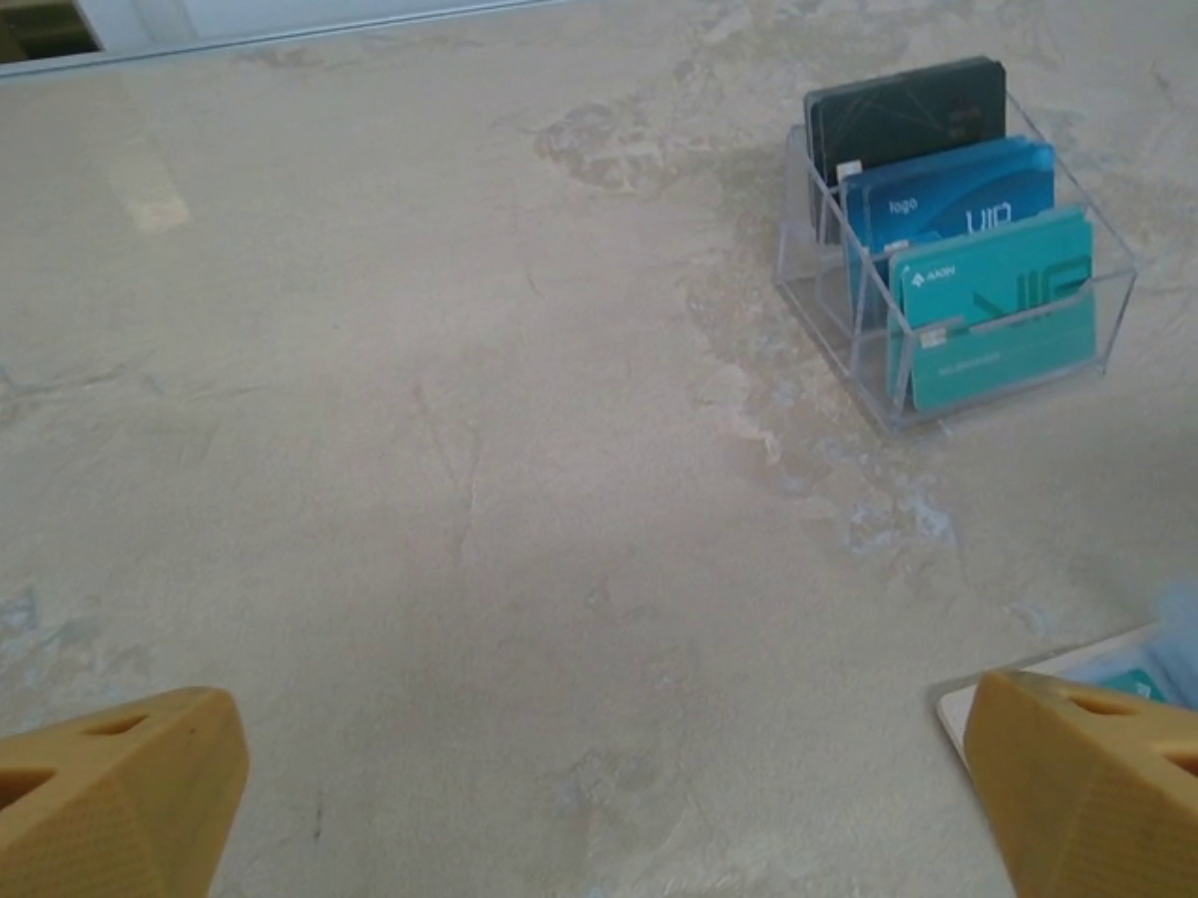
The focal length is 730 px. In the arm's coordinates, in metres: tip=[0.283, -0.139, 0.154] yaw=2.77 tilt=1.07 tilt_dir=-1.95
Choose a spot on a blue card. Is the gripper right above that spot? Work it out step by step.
Blue card: at (953, 197)
Spot straight below the gripper: (588, 847)
Error right in the image ≈ 0.140 m
Error up in the image ≈ 0.216 m
Image right, in the arm's axes = (cos(yaw), sin(yaw)) = (cos(2.77), sin(2.77)) = (-0.932, 0.363)
Image up, in the arm's axes = (-sin(yaw), cos(yaw)) = (-0.363, -0.932)
Move = error right × image right + error up × image up = 0.140 × (-0.932, 0.363) + 0.216 × (-0.363, -0.932) = (-0.209, -0.150) m
Target = tip + move = (0.283, -0.139) + (-0.209, -0.150) = (0.074, -0.289) m
Length of the move = √((-0.209)² + (-0.150)²) = 0.257 m
Lined up (within 0.02 m)? 0.257 ≥ 0.02, so no
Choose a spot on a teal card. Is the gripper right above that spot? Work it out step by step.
Teal card: at (993, 309)
Spot straight below the gripper: (588, 847)
Error right in the image ≈ 0.155 m
Error up in the image ≈ 0.178 m
Image right, in the arm's axes = (cos(yaw), sin(yaw)) = (cos(2.77), sin(2.77)) = (-0.932, 0.363)
Image up, in the arm's axes = (-sin(yaw), cos(yaw)) = (-0.363, -0.932)
Move = error right × image right + error up × image up = 0.155 × (-0.932, 0.363) + 0.178 × (-0.363, -0.932) = (-0.209, -0.110) m
Target = tip + move = (0.283, -0.139) + (-0.209, -0.110) = (0.074, -0.249) m
Length of the move = √((-0.209)² + (-0.110)²) = 0.236 m
Lined up (within 0.02 m)? 0.236 ≥ 0.02, so no
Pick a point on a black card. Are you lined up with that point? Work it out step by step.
Black card: at (906, 111)
Spot straight below the gripper: (588, 847)
Error right in the image ≈ 0.125 m
Error up in the image ≈ 0.249 m
Image right, in the arm's axes = (cos(yaw), sin(yaw)) = (cos(2.77), sin(2.77)) = (-0.932, 0.363)
Image up, in the arm's axes = (-sin(yaw), cos(yaw)) = (-0.363, -0.932)
Move = error right × image right + error up × image up = 0.125 × (-0.932, 0.363) + 0.249 × (-0.363, -0.932) = (-0.207, -0.187) m
Target = tip + move = (0.283, -0.139) + (-0.207, -0.187) = (0.076, -0.326) m
Length of the move = √((-0.207)² + (-0.187)²) = 0.279 m
Lined up (within 0.02 m)? 0.279 ≥ 0.02, so no
